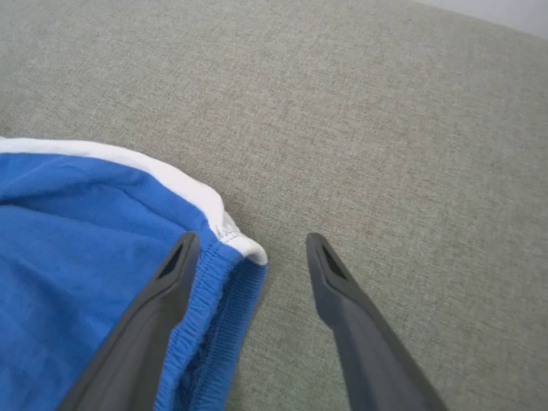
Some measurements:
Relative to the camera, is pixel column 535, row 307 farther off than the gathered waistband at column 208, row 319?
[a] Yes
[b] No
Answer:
a
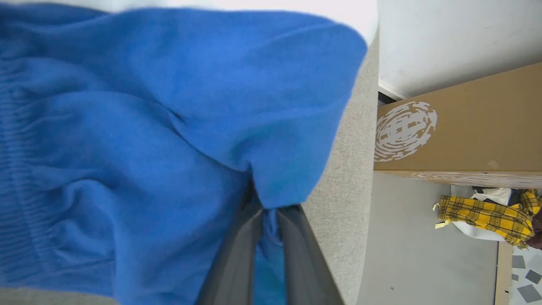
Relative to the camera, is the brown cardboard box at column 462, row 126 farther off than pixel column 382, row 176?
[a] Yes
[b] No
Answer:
b
